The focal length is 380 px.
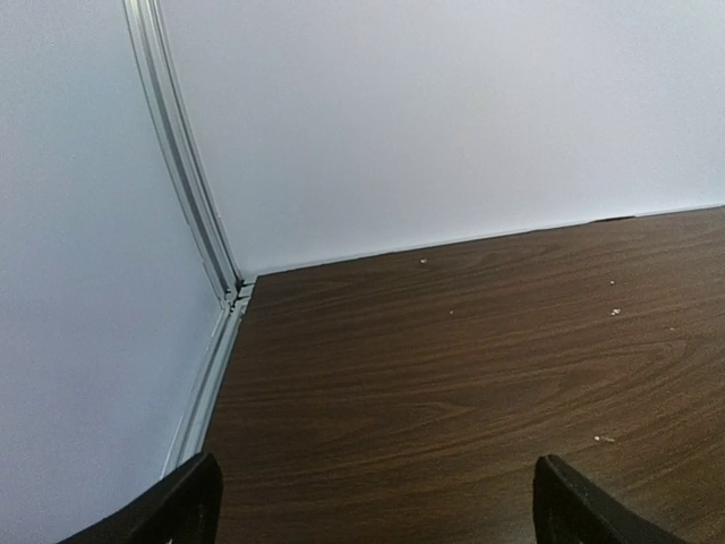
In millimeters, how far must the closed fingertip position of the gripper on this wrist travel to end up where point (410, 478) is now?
139

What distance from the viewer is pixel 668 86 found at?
372 millimetres

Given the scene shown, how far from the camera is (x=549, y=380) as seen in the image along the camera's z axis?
0.256 metres

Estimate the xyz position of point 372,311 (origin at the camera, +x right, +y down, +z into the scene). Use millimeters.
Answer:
(0, 27, 365)

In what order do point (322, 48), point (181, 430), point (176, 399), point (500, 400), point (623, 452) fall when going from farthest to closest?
point (322, 48) → point (176, 399) → point (181, 430) → point (500, 400) → point (623, 452)

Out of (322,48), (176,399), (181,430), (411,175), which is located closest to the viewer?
(181,430)

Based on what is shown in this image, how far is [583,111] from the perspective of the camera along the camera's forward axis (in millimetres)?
398

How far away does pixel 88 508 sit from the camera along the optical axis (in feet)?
0.533

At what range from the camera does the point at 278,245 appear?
0.479 meters

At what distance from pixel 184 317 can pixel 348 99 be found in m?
0.296

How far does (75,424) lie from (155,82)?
35.8 centimetres

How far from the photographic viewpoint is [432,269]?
1.345ft

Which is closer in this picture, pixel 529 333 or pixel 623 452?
pixel 623 452

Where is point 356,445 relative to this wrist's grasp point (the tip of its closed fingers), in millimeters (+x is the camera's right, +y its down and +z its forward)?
(-12, 56, 147)

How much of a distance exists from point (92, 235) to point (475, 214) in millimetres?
415

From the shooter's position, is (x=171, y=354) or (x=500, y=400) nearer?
(x=500, y=400)

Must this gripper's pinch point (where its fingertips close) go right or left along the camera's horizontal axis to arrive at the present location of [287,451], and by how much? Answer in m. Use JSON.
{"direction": "left", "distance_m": 0.060}

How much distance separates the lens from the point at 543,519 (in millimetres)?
82

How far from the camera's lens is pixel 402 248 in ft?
1.526

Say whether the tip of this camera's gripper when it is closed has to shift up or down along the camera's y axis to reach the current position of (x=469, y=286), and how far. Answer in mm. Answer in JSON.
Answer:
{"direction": "up", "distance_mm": 50}

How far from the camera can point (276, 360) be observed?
1.069ft

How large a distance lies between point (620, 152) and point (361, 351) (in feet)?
1.410

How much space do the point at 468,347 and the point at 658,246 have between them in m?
0.294

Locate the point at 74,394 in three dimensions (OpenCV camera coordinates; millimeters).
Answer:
(-193, 72, 187)

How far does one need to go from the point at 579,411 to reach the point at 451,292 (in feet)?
0.573

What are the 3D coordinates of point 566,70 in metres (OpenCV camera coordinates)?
(0.236, -0.258, 0.373)

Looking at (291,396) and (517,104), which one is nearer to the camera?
(291,396)
